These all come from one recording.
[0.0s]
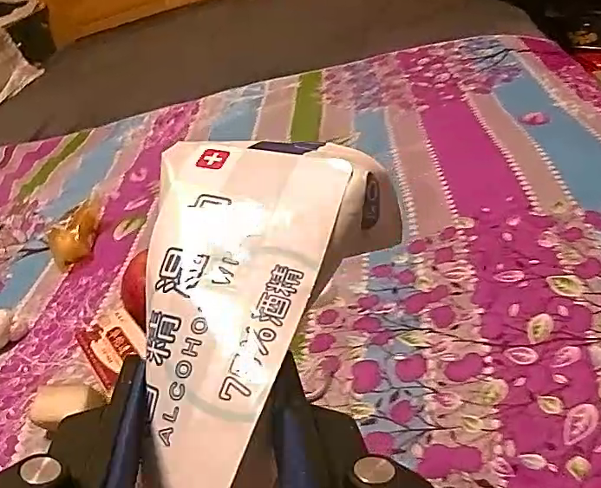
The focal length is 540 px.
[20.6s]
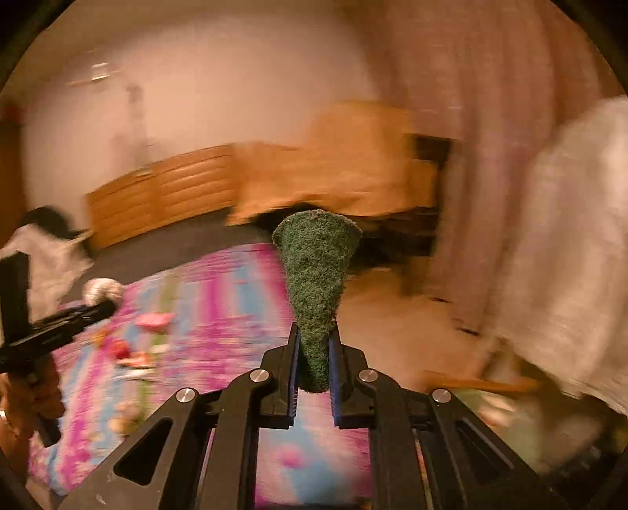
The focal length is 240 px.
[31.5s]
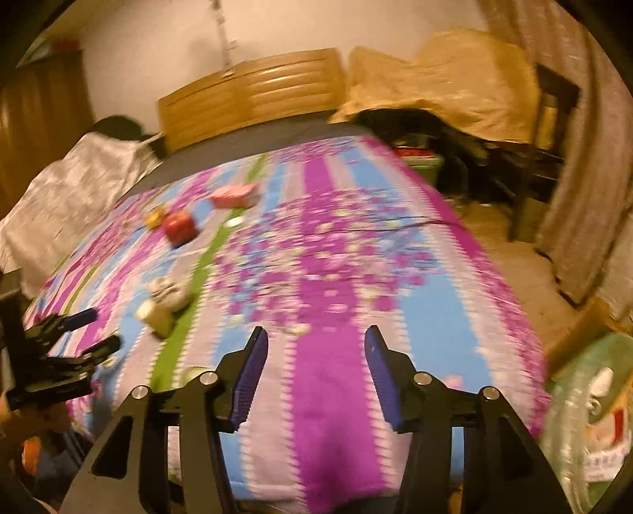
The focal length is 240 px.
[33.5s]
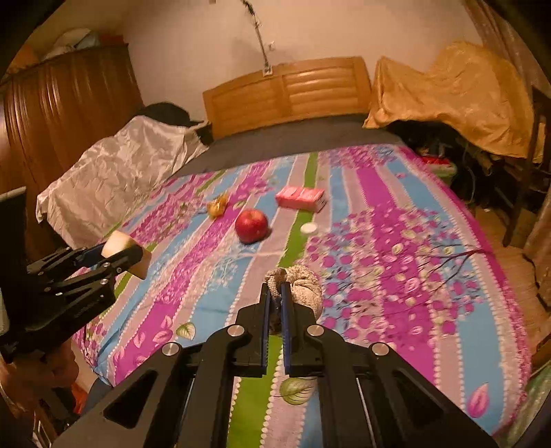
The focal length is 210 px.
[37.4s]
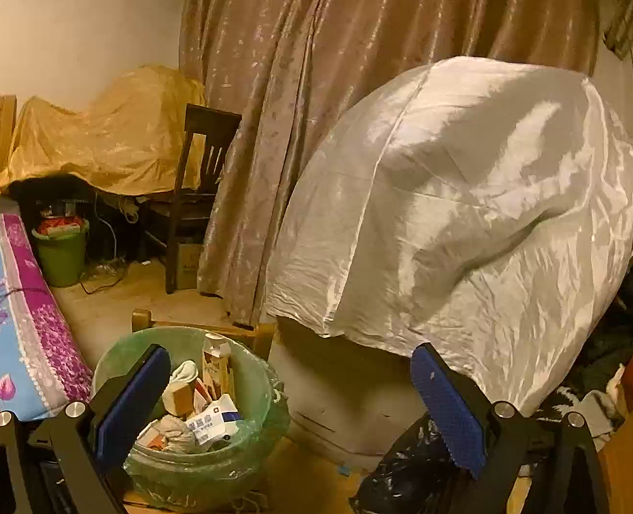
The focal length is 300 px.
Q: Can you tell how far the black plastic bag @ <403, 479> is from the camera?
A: 527 millimetres
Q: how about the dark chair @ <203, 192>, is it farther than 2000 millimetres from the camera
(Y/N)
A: N
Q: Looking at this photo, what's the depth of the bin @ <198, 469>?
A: 246 millimetres
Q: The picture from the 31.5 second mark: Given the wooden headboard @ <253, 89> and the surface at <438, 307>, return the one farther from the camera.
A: the wooden headboard @ <253, 89>
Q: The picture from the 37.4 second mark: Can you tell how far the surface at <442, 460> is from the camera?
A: 514 millimetres
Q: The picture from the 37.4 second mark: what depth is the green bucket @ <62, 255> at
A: 1087 millimetres
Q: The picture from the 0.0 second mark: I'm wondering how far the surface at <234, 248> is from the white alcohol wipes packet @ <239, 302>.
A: 12 millimetres
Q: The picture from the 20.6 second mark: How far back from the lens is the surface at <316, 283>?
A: 114 millimetres
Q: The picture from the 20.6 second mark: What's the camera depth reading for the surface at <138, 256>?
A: 1255 millimetres
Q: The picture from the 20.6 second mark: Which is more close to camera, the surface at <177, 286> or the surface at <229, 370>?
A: the surface at <229, 370>
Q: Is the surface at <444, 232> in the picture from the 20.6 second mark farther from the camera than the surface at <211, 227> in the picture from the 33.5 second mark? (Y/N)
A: Y
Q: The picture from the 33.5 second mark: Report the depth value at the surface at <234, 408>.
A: 203 millimetres
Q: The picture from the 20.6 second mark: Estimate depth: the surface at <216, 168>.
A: 1743 millimetres
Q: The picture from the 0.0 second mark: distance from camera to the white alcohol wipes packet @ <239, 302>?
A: 108 millimetres
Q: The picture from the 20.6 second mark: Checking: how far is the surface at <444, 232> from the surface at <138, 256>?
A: 1840 millimetres
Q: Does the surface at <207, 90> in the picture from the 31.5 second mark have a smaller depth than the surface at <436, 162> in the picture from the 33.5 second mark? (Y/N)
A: N
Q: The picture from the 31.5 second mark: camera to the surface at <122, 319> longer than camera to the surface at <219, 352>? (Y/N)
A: Y
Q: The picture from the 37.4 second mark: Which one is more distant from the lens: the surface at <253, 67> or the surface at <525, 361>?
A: the surface at <253, 67>
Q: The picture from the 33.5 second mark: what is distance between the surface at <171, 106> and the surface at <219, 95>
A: 577 millimetres
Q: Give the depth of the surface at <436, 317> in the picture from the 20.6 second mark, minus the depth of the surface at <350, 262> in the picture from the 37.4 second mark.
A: 775 millimetres
